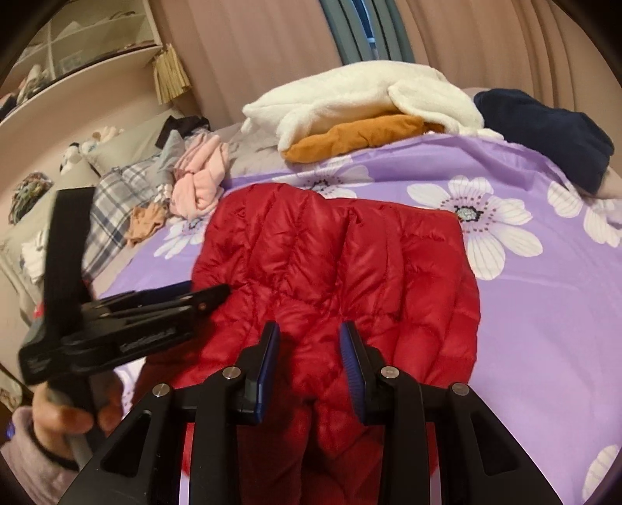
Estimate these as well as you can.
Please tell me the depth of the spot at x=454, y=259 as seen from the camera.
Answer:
140 millimeters
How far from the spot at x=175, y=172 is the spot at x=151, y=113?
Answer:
1088 millimeters
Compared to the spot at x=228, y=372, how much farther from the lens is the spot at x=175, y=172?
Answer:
504 millimeters
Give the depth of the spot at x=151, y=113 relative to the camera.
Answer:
1070 millimeters
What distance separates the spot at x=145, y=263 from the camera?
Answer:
511 millimeters
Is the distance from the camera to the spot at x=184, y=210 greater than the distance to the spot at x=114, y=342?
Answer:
Yes
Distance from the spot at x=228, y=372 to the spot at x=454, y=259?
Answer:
147 millimeters
